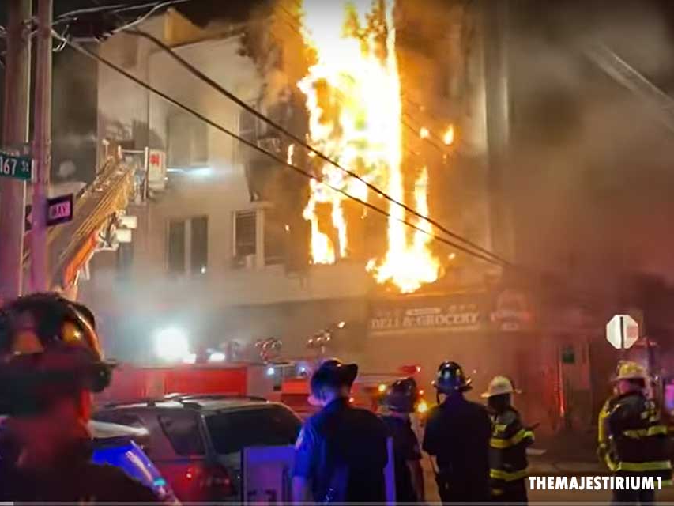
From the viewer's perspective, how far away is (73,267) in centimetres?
1003

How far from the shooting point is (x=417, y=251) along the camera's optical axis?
17343 millimetres

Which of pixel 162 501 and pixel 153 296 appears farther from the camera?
pixel 153 296

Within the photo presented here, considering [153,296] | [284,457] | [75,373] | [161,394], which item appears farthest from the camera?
[153,296]

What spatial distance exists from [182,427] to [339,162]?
1250 centimetres

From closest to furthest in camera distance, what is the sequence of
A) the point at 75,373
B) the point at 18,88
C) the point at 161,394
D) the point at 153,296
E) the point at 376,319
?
the point at 75,373 → the point at 18,88 → the point at 161,394 → the point at 376,319 → the point at 153,296

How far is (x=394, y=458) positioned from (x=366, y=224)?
43.4ft

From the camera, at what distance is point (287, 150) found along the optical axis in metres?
18.6

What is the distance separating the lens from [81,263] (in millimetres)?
10197

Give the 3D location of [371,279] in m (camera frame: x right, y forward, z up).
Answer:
(0.70, 17.59, -0.54)

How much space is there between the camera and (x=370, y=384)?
10976mm

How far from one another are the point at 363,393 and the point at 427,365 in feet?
17.8

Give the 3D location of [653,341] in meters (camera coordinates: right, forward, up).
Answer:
(7.03, 19.29, -1.98)

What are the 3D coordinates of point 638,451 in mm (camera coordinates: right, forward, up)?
(1996, 5737, -1309)

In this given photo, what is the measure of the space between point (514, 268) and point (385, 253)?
2796 millimetres

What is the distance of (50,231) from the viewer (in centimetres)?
1013

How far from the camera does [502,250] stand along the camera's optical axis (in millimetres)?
16389

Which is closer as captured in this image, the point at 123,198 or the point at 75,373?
the point at 75,373

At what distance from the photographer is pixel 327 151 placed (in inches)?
719

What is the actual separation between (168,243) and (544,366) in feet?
29.2

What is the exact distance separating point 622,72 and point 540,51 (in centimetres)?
594

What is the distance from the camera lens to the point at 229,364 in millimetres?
10712

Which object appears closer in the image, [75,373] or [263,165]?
[75,373]
